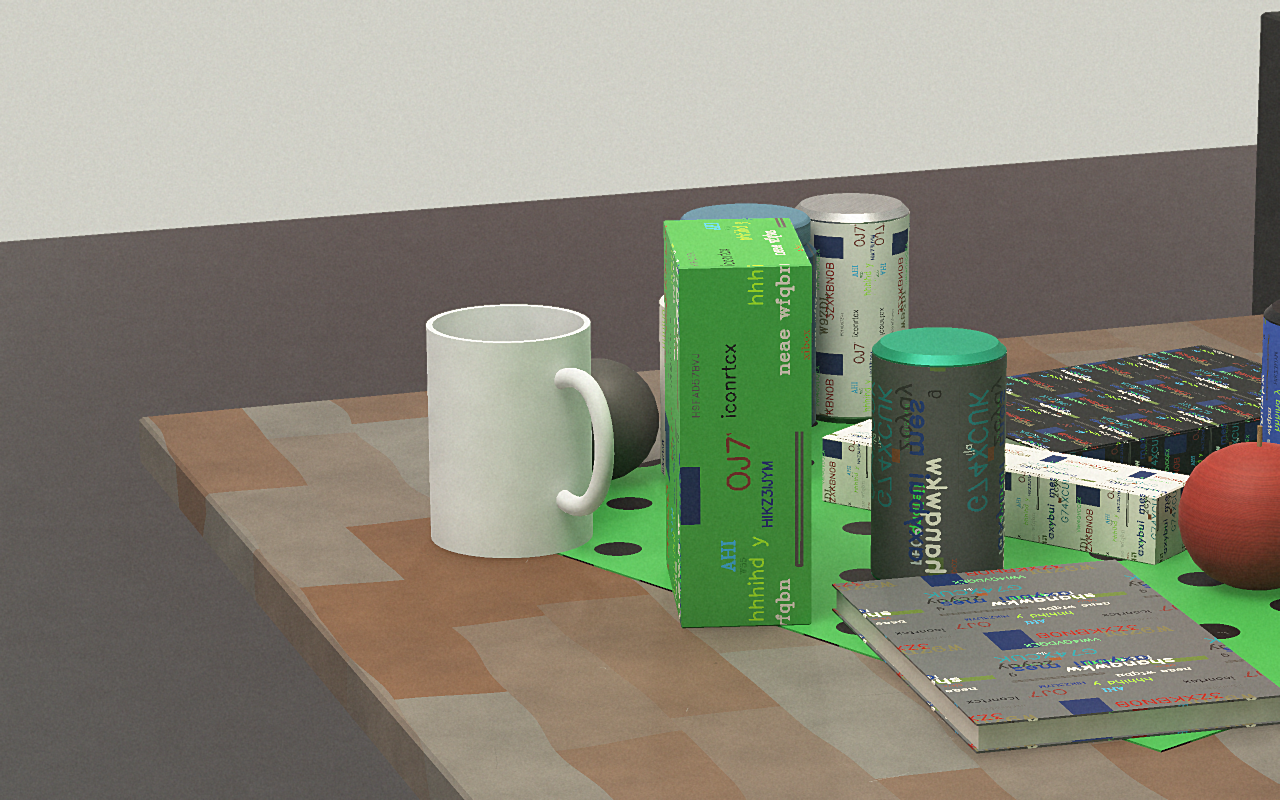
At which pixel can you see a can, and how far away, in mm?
(855, 294), 2295 mm

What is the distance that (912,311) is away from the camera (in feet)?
19.64

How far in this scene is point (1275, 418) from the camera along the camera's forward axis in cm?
210.5

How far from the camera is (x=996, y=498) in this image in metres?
2.00

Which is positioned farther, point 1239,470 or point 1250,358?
point 1250,358

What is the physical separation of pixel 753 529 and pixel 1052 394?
381 millimetres

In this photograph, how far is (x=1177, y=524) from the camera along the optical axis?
6.752 ft

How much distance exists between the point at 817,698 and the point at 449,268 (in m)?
4.47

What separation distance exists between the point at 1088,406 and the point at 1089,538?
195 millimetres

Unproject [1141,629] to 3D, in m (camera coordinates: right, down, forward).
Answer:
(0.234, 0.107, 1.901)

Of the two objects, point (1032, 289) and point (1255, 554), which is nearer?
point (1255, 554)

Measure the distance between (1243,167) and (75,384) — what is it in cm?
231.4

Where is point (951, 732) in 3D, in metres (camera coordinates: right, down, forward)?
(0.138, 0.148, 1.807)

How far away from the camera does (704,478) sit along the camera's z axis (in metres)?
1.93

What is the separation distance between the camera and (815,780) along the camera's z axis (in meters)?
1.75

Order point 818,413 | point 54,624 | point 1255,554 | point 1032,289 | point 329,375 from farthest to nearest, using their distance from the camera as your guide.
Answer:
1. point 1032,289
2. point 329,375
3. point 54,624
4. point 818,413
5. point 1255,554

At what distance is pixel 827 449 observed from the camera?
215.4cm

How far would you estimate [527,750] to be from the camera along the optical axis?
1789 millimetres

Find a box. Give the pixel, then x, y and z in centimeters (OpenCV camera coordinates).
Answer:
(738, 422), at (4.7, 1.1, 192.8)
